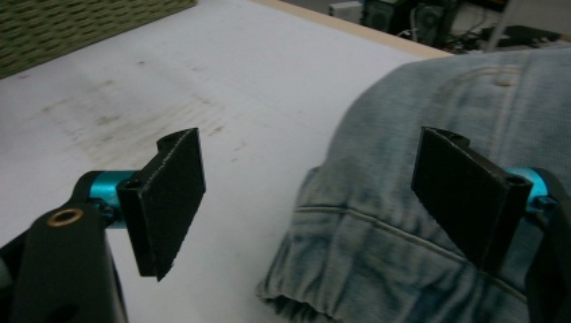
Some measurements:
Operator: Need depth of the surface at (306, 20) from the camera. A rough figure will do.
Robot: Around 46 cm
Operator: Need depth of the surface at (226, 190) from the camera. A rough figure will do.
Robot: Around 23 cm
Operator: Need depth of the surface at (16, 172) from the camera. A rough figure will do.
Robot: Around 25 cm
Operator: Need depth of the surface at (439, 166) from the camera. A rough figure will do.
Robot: Around 9 cm
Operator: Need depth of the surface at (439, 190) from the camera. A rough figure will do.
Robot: Around 9 cm
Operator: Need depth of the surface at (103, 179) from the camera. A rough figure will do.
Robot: Around 8 cm
